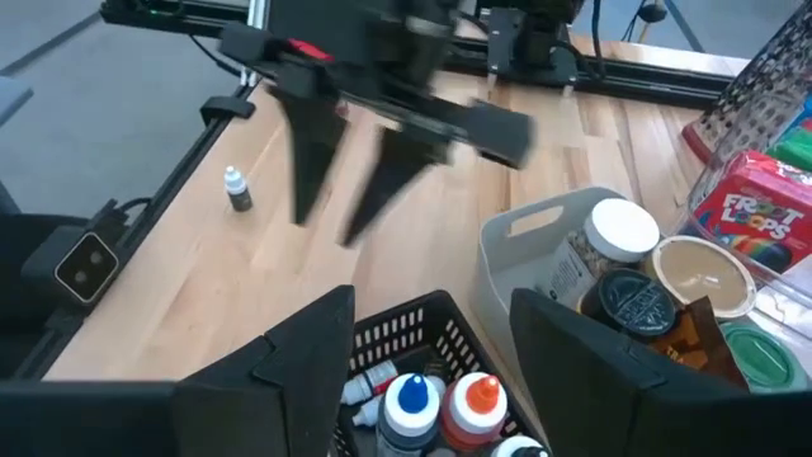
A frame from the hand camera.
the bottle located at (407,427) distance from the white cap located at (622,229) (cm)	18.4
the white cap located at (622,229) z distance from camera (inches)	10.5
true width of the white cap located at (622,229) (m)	0.043
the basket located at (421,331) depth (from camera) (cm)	31.1
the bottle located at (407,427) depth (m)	0.198
